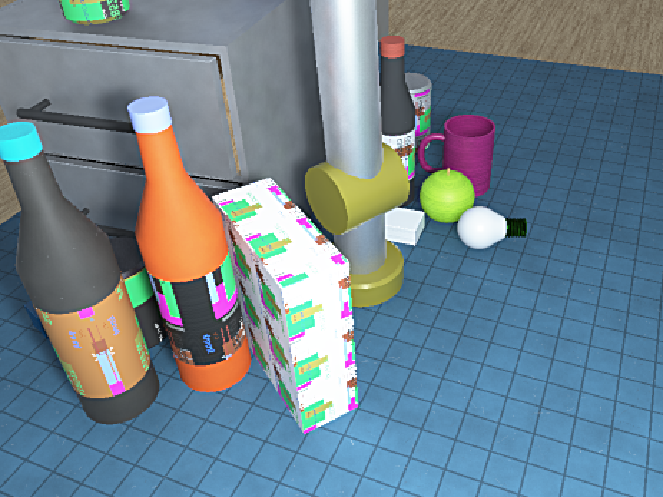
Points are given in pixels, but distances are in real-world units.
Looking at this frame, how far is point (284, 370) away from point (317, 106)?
398mm

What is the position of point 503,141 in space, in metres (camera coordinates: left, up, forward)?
(-0.281, 0.176, 1.034)

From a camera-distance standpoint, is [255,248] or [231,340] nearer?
[255,248]

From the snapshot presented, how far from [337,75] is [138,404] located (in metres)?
0.373

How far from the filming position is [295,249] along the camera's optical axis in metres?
0.539

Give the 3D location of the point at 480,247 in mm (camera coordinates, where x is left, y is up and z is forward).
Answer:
(-188, 2, 798)

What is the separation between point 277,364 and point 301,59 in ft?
1.241

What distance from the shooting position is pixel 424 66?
129.1cm

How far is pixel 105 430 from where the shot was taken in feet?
2.096

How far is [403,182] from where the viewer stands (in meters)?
0.688

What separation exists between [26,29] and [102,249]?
29.2 cm

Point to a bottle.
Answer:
(76,287)

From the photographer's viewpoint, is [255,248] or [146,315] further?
[146,315]

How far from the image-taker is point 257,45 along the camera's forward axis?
2.190 ft

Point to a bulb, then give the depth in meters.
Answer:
[487, 228], 0.783 meters

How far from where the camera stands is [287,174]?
797mm

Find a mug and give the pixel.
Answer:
[464, 149]

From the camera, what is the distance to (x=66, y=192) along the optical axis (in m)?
0.802

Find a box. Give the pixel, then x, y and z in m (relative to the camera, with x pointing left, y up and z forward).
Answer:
(292, 301), at (0.031, -0.042, 0.515)

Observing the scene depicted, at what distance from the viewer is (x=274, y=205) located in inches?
23.34

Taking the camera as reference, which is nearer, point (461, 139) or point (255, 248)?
point (255, 248)
